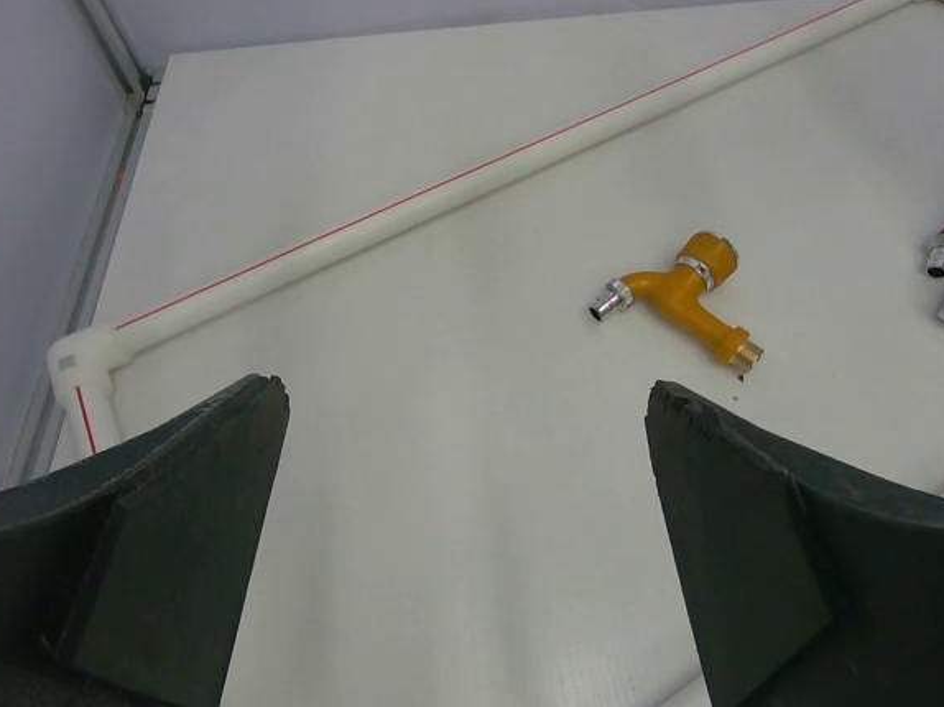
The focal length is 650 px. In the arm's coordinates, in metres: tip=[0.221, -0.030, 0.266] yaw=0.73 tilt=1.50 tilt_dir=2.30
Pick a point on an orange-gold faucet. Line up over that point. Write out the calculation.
Orange-gold faucet: pixel (704, 262)
Spot straight below the gripper: (489, 615)
Gap right in the picture ≈ 0.154 m
Gap up in the picture ≈ 0.217 m
Picture right, in the arm's axes = (cos(yaw), sin(yaw)) = (cos(0.73), sin(0.73)) = (0.745, 0.667)
Picture up, in the arm's axes = (-sin(yaw), cos(yaw)) = (-0.667, 0.745)
Move = gap right × picture right + gap up × picture up = 0.154 × (0.745, 0.667) + 0.217 × (-0.667, 0.745) = (-0.030, 0.264) m
Goal = tip + move = (0.221, -0.030) + (-0.030, 0.264) = (0.191, 0.234) m
Distance to move = √((-0.030)² + 0.264²) = 0.266 m
Lined up to begin with (within 0.02 m)? 0.266 ≥ 0.02, so no
